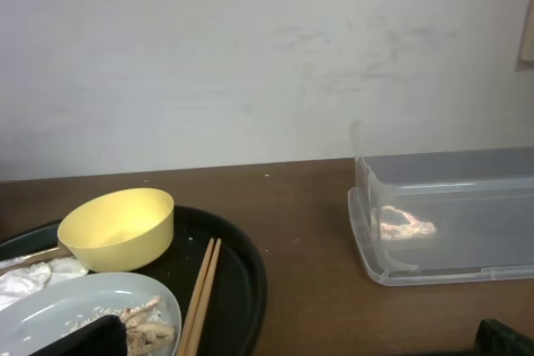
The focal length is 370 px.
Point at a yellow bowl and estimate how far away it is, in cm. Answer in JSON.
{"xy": [116, 231], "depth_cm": 43.8}
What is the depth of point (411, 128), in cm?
60.2
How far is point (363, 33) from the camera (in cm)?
53.2
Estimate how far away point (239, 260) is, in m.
0.386
